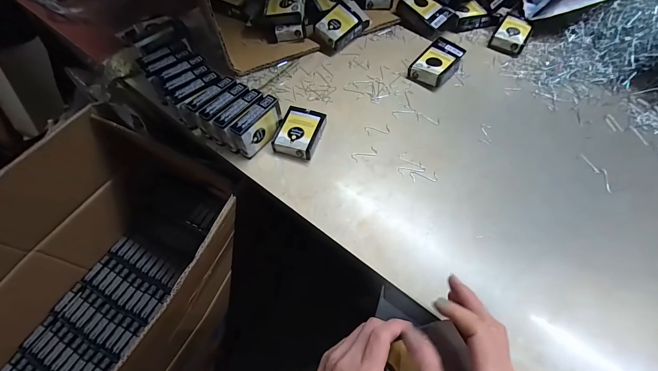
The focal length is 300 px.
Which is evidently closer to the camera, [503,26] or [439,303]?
[439,303]

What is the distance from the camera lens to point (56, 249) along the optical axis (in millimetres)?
583

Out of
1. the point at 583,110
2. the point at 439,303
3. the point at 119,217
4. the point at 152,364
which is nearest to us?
the point at 439,303

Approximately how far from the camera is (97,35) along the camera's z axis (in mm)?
605

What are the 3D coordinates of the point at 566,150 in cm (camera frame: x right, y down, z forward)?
(33.3, -5.0, 42.1)

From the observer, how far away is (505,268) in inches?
13.37

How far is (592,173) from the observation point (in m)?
0.401

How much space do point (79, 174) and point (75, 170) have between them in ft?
0.041

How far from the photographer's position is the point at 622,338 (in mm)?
307

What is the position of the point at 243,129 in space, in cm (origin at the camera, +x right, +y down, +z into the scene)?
(-10.5, -6.9, 37.0)

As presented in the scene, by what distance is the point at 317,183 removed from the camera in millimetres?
393

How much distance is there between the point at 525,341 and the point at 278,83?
18.38 inches

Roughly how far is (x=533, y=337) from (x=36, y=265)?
0.804 meters

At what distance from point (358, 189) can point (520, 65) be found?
36.4 cm

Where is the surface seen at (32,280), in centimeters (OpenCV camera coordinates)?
(-56.7, 18.2, 57.3)

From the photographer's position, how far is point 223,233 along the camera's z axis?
1.429 feet

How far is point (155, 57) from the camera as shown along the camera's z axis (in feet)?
1.403

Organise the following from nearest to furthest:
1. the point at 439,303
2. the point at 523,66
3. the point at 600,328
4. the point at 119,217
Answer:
the point at 439,303 → the point at 600,328 → the point at 523,66 → the point at 119,217

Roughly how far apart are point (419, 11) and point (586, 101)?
0.304 meters

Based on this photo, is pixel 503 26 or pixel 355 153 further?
pixel 503 26

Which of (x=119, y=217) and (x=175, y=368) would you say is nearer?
(x=175, y=368)

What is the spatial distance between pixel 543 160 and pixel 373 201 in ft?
0.812

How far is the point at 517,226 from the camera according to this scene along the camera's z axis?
370 mm
